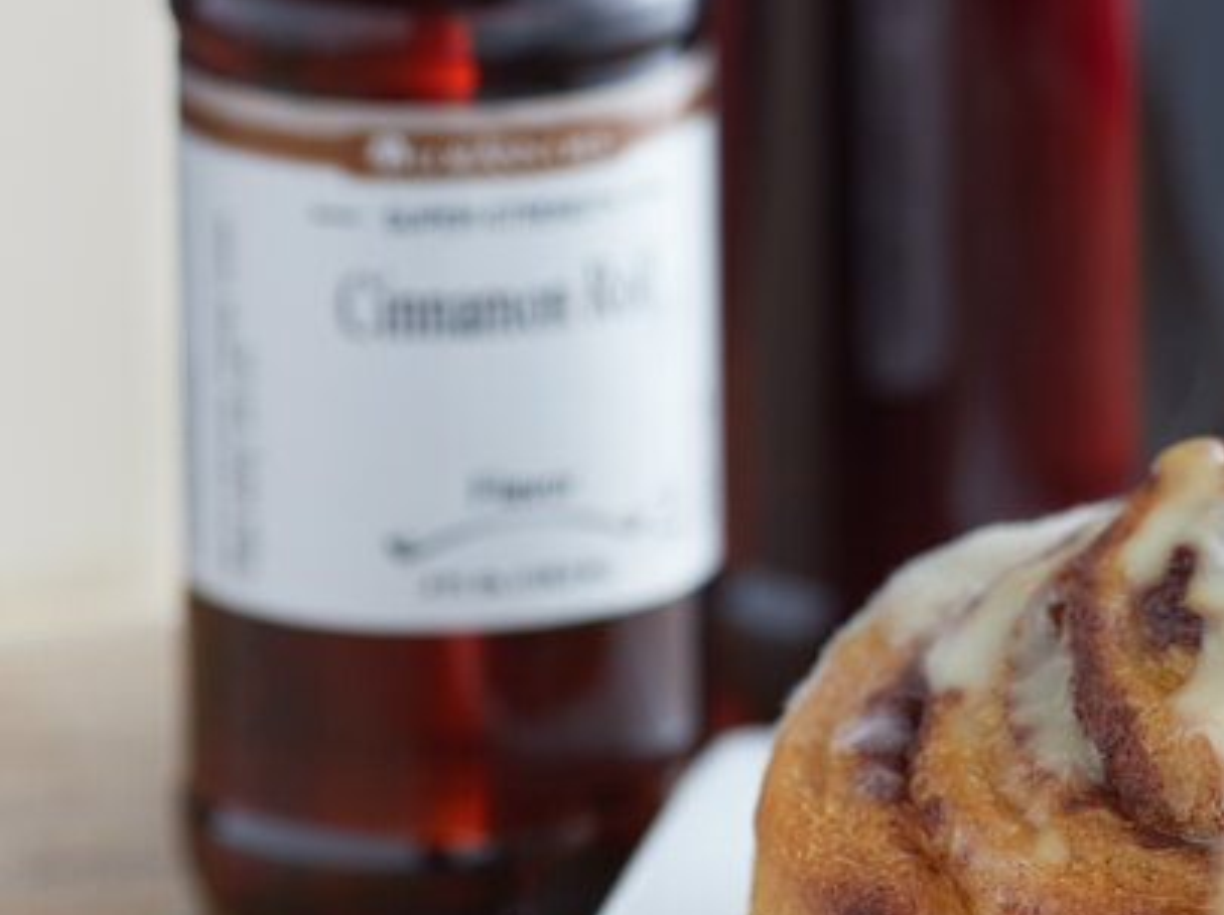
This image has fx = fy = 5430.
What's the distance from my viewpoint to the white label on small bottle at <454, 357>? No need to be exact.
48 centimeters
